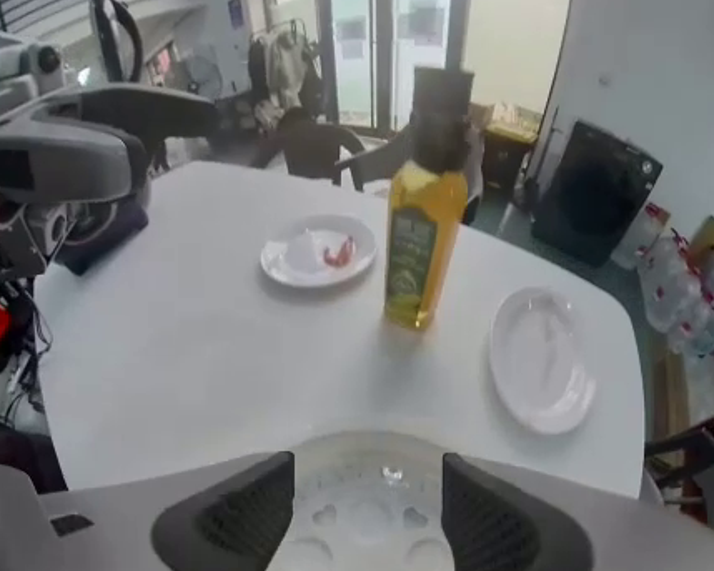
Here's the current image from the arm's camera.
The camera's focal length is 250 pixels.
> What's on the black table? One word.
White
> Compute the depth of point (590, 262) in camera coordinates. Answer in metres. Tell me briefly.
Judging by eye, point (590, 262) is 1.63 m from the camera.
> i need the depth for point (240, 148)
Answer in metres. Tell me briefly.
Point (240, 148) has a depth from the camera of 4.24 m.
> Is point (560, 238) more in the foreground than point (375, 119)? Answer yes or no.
yes
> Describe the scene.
A white table holds a bottle of yellow liquid with a dark cap and white dishes, one with a small reddish item on it. Gripper jaws with dark pads hold a pale object at the bottom, and another robotic arm is at the left. Behind the table are dark chairs, hanging clothes and bright glass doors.
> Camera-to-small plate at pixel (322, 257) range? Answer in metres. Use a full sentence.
In this image, the depth of the small plate at pixel (322, 257) is roughly 0.40 m.
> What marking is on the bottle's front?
A dark green label
